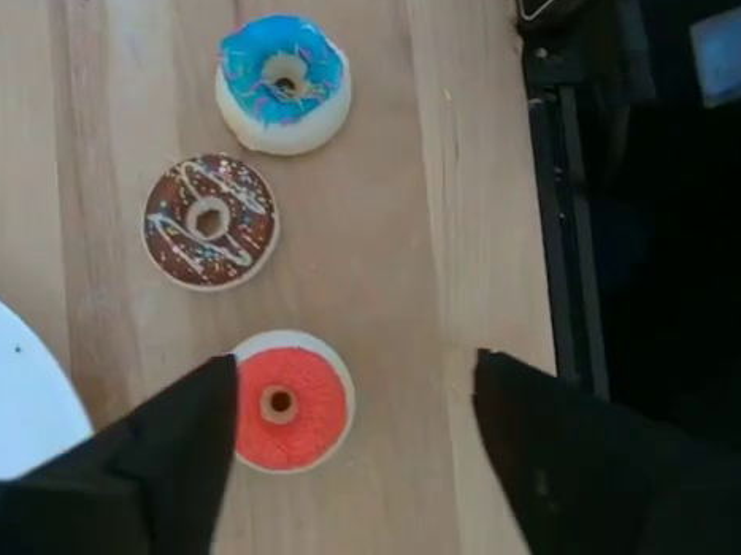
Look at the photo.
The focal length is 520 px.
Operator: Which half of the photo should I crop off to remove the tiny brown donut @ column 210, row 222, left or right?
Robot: Left.
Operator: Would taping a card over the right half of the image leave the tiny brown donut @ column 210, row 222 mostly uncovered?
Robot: Yes.
